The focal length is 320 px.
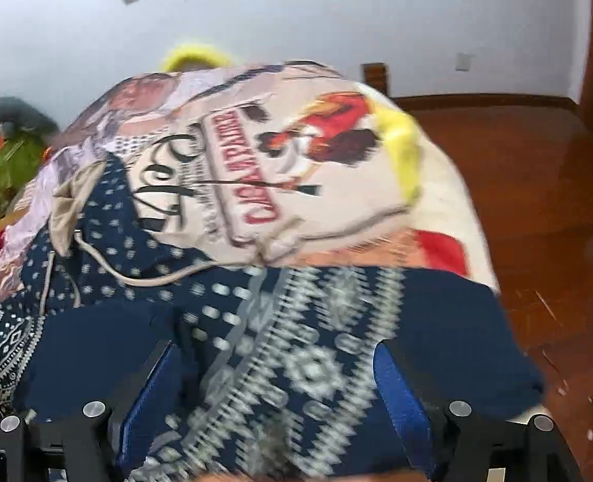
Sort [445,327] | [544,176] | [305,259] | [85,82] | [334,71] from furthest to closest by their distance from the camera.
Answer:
[85,82] → [544,176] → [334,71] → [305,259] → [445,327]

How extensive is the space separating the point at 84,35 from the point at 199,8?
56.9 centimetres

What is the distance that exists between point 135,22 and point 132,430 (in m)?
1.556

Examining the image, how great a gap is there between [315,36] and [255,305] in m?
1.362

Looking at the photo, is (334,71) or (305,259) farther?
(334,71)

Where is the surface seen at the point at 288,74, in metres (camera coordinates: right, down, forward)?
(-0.011, -0.303, 0.526)

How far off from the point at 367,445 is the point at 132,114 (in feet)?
2.303

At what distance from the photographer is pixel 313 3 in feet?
3.537

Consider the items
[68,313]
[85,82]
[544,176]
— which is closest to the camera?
[68,313]

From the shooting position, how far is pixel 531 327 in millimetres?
717

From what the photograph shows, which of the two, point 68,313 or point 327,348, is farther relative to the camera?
point 68,313

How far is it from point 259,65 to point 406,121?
346mm

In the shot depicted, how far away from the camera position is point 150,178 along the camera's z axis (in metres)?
0.377

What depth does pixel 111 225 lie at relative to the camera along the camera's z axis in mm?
329

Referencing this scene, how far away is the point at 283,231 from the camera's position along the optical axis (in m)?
0.297

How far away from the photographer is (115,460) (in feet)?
0.175

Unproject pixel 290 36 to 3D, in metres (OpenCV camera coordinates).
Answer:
(-0.014, -0.896, 1.194)

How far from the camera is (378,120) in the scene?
15.38 inches

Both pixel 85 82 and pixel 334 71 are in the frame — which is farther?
pixel 85 82

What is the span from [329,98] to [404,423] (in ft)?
1.460

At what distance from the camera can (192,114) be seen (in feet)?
1.797

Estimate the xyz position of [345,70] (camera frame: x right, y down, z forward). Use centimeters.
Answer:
(23.4, -79.4, 132.7)

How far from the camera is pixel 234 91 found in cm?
54.1
